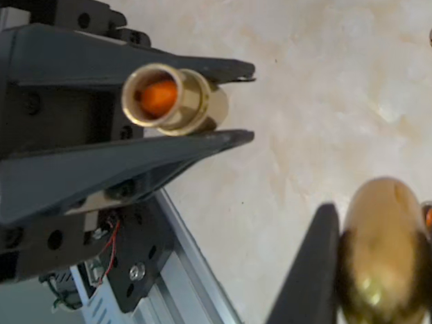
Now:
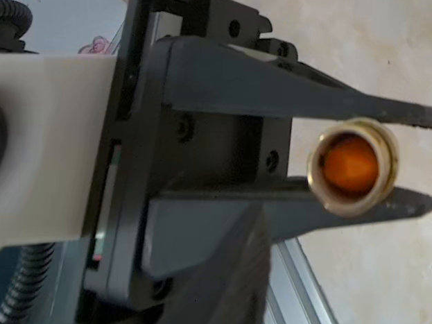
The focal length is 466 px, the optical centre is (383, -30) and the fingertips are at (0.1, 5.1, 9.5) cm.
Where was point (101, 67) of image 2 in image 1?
out of view
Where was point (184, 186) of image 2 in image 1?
[32, 149]
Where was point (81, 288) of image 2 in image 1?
out of view
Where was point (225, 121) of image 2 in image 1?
[75, 101]
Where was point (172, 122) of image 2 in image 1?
[19, 99]
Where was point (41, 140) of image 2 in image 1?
out of view
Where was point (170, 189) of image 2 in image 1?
[17, 152]
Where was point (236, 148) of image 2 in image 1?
[90, 126]
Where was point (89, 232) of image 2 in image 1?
out of view
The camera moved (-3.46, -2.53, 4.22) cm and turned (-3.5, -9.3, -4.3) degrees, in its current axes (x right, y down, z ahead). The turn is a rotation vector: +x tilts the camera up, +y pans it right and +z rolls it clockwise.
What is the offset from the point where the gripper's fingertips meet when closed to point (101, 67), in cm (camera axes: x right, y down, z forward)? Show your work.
Match in image 1: out of view, so can't triangulate
Estimated depth: about 14.5 cm
Right of the camera: about -8.8 cm
Down from the camera: about 2.8 cm
From the fingertips = (right, down, depth) - fingertips = (-8.8, 2.8, 14.5) - (0.1, 5.1, 9.5) = (-8.9, -2.3, 5.0) cm
Is that point where the fingertips would close? no
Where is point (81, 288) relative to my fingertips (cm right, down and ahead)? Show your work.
Match in image 1: out of view, so can't triangulate
Estimated depth: about 13.2 cm
Right of the camera: about -8.6 cm
Down from the camera: about 8.4 cm
From the fingertips = (right, down, depth) - fingertips = (-8.6, 8.4, 13.2) - (0.1, 5.1, 9.5) = (-8.7, 3.3, 3.7) cm
Is that point where the fingertips would close? no
